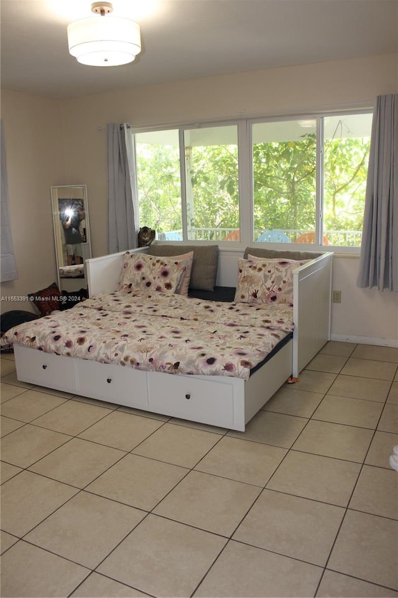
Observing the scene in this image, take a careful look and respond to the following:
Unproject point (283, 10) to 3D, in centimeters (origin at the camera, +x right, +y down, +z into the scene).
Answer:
(47, -160, 281)

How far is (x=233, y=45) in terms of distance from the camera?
3.44 m

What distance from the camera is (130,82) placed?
4.46 meters

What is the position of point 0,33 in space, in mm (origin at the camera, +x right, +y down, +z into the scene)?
(-1185, -1589, 3027)

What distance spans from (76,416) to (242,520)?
138cm

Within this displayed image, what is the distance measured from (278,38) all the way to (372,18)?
0.61 m

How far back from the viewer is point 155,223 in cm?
500

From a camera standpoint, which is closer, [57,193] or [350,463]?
[350,463]

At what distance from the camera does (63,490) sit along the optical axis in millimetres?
2316

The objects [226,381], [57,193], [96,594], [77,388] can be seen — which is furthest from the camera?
[57,193]

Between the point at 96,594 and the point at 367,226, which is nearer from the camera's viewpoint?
the point at 96,594

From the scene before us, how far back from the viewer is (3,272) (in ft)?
15.1

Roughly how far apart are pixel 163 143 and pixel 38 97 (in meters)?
1.31

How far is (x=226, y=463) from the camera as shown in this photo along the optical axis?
98.0 inches

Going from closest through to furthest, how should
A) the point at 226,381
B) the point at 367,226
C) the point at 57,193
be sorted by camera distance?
the point at 226,381, the point at 367,226, the point at 57,193

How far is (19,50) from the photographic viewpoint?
3393mm

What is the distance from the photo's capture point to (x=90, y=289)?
4.21m

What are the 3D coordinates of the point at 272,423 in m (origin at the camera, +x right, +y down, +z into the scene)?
(0.42, 0.71, 2.89)

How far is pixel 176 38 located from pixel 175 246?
1858 mm

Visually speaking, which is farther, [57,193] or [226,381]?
[57,193]

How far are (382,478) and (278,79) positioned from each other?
317 cm

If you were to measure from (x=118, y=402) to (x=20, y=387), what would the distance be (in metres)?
0.83

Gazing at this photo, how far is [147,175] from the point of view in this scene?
16.2 feet
